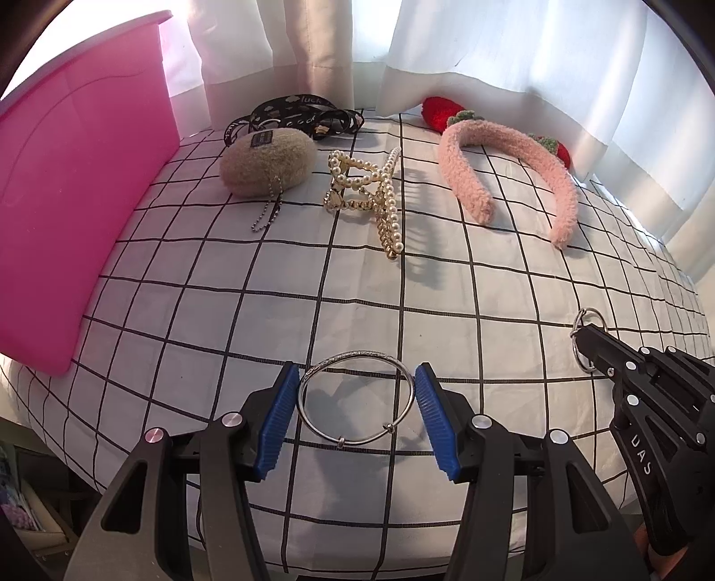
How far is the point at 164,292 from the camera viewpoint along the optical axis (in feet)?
0.494

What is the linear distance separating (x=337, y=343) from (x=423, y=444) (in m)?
0.067

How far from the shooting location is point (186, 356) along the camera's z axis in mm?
131

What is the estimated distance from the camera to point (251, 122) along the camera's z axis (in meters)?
0.218

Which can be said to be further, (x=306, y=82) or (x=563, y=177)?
(x=306, y=82)

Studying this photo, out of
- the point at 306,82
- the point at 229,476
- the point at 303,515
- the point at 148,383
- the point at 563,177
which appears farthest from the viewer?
the point at 306,82

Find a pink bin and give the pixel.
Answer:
[75,201]

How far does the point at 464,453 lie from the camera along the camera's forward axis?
67 mm

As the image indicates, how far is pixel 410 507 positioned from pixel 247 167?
0.224 meters

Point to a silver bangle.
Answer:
(356,398)

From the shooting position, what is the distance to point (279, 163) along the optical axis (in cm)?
16.8

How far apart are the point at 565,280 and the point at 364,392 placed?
170 millimetres

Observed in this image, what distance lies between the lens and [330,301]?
0.150 m

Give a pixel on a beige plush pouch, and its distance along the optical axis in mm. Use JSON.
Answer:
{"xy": [267, 162], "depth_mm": 164}

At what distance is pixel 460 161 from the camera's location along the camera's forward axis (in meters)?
0.189

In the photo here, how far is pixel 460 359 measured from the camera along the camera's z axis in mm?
137

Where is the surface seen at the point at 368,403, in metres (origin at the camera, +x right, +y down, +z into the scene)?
(0.005, 0.051, 0.125)

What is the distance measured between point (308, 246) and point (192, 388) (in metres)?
0.110

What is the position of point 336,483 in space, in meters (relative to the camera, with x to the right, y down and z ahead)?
(-0.010, 0.086, 0.105)

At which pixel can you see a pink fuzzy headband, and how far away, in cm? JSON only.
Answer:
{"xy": [467, 184], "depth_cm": 18.1}

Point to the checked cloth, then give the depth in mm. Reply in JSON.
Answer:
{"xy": [357, 277], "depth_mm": 158}

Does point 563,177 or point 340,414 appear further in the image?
point 563,177
